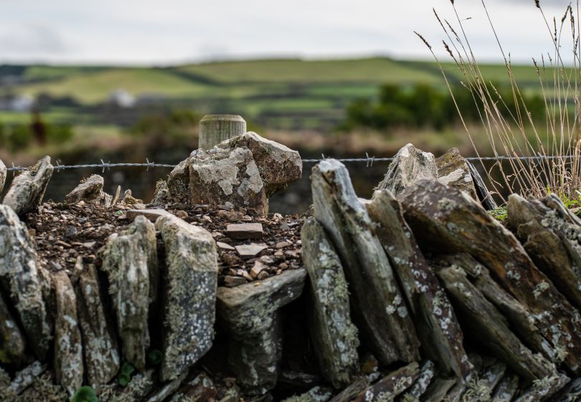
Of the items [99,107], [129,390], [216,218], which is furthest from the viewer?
[99,107]

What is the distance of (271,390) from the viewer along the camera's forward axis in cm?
433

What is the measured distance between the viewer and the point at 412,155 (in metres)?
5.84

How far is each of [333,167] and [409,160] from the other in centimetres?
169

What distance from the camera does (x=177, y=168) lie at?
6019 millimetres

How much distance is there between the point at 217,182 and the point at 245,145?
0.49 m

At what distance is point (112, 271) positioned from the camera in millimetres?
4211

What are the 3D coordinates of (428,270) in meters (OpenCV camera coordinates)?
(0.73, 0.37, 4.21)

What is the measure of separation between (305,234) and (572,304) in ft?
5.04

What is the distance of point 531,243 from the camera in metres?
4.40

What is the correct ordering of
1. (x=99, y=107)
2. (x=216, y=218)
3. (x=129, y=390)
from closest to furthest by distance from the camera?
(x=129, y=390), (x=216, y=218), (x=99, y=107)

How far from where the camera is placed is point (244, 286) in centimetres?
423

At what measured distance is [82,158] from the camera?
727 inches

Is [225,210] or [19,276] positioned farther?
[225,210]

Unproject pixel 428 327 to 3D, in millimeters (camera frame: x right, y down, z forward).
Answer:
(735, 671, 4255)

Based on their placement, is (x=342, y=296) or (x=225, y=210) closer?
(x=342, y=296)

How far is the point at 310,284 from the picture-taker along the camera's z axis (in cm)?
435

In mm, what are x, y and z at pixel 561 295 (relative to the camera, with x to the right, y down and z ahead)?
(1483, 517, 4336)

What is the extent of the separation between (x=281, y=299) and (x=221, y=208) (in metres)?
1.38

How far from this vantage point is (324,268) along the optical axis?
4.22 m

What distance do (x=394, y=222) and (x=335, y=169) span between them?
1.39 feet

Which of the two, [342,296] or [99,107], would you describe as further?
[99,107]

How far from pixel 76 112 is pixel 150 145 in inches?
1769
